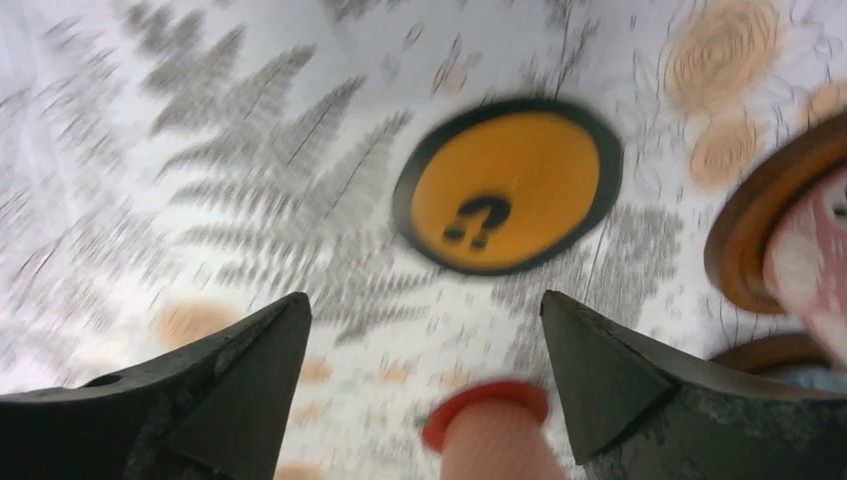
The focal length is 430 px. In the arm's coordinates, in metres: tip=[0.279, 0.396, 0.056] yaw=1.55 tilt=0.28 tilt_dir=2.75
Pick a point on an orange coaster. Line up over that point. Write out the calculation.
Orange coaster: at (508, 185)
Where the gripper would land: (416, 237)
Offset right in the image ≈ 0.037 m
Offset up in the image ≈ 0.022 m
Image right, in the arm's axes = (cos(yaw), sin(yaw)) = (cos(1.55), sin(1.55)) = (0.021, 1.000)
Image up, in the arm's axes = (-sin(yaw), cos(yaw)) = (-1.000, 0.021)
Move = offset right × image right + offset up × image up = 0.037 × (0.021, 1.000) + 0.022 × (-1.000, 0.021) = (-0.021, 0.037) m
Target = tip + move = (0.279, 0.396) + (-0.021, 0.037) = (0.258, 0.433) m
Length of the move = √((-0.021)² + 0.037²) = 0.043 m
Lined up to begin with (within 0.02 m)? 0.043 ≥ 0.02, so no
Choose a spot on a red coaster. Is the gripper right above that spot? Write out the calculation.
Red coaster: at (486, 400)
Where the gripper would land: (416, 237)
Offset right in the image ≈ 0.039 m
Offset up in the image ≈ -0.123 m
Image right, in the arm's axes = (cos(yaw), sin(yaw)) = (cos(1.55), sin(1.55)) = (0.021, 1.000)
Image up, in the arm's axes = (-sin(yaw), cos(yaw)) = (-1.000, 0.021)
Move = offset right × image right + offset up × image up = 0.039 × (0.021, 1.000) + (-0.123) × (-1.000, 0.021) = (0.124, 0.036) m
Target = tip + move = (0.279, 0.396) + (0.124, 0.036) = (0.403, 0.432) m
Length of the move = √(0.124² + 0.036²) = 0.129 m
Lined up (within 0.02 m)? 0.129 ≥ 0.02, so no
